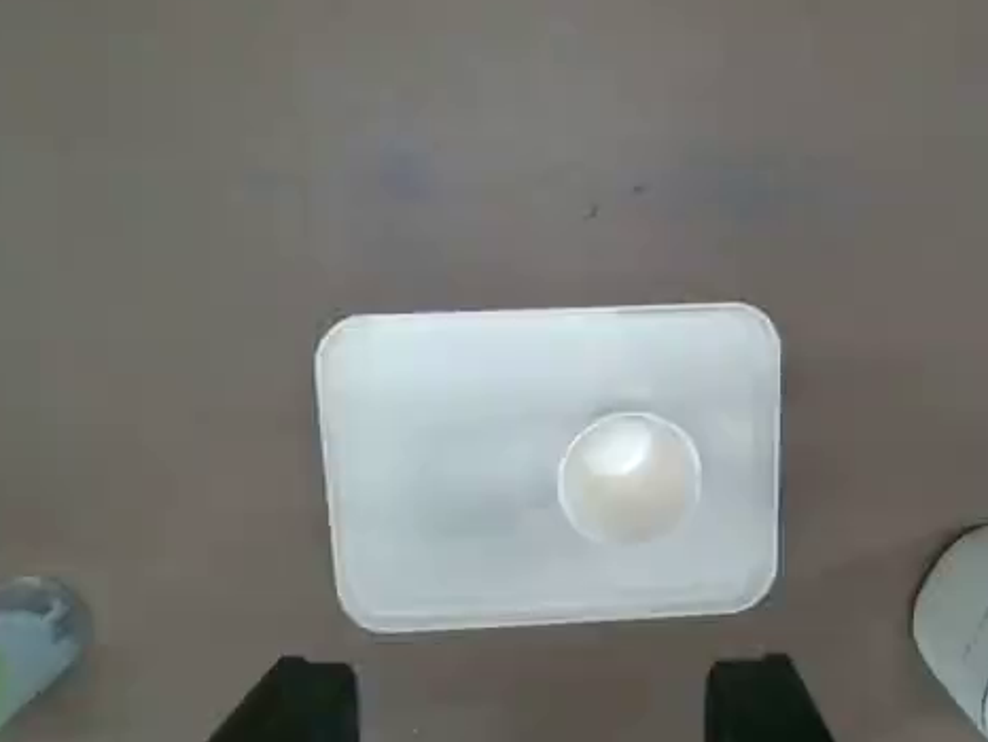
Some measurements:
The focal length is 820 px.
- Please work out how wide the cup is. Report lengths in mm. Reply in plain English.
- I'd estimate 96 mm.
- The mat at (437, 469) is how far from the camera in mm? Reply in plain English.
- 552 mm from the camera.
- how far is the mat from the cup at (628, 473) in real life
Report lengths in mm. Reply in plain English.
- About 129 mm.
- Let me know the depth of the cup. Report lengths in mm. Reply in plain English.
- Depth: 560 mm.
